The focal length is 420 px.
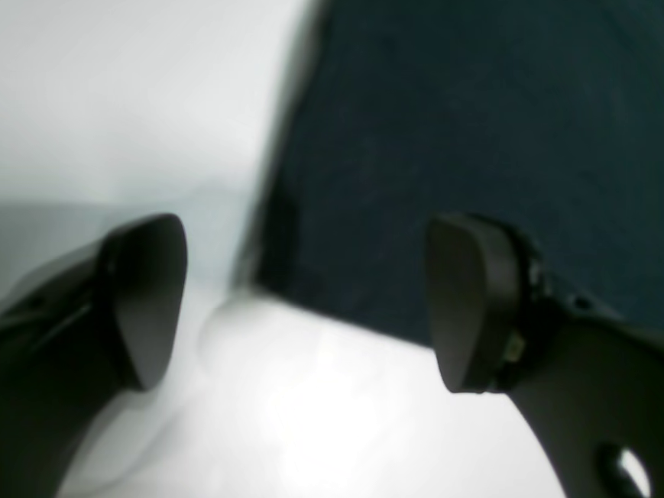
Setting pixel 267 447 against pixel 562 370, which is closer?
pixel 562 370

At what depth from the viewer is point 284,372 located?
5.13 inches

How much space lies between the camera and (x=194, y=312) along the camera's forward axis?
118 millimetres

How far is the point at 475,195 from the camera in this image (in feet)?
0.569

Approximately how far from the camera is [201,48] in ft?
0.430

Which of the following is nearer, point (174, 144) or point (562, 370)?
point (562, 370)

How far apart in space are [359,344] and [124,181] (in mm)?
92

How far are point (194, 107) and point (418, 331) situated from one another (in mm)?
114

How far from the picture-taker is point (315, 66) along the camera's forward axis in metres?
0.155

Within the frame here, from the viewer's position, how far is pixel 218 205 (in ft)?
0.415

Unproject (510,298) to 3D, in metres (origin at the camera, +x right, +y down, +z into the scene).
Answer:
(0.032, 0.009, 0.075)

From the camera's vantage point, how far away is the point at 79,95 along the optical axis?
0.110 metres

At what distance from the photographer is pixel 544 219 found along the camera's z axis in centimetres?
19.6

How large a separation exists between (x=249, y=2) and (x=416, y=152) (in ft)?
0.266

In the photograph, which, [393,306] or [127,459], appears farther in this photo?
[393,306]

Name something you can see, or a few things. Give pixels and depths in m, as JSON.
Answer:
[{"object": "T-shirt", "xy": [502, 119], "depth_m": 0.190}]

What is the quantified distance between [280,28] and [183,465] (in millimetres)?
145

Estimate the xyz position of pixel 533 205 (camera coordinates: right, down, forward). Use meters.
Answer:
(0.092, -0.020, 0.193)
